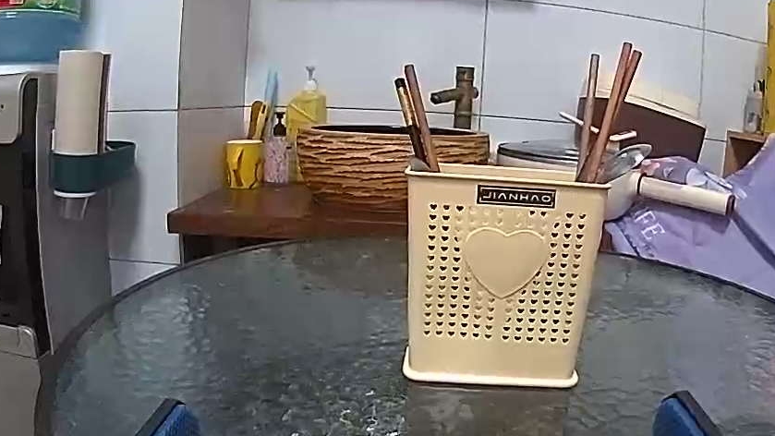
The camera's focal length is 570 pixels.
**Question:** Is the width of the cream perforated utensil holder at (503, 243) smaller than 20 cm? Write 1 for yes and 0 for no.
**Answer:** 1

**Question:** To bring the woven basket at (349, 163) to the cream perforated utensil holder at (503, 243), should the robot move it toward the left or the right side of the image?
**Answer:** Right.

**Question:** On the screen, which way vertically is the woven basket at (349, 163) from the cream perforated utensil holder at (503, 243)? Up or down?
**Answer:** Up.

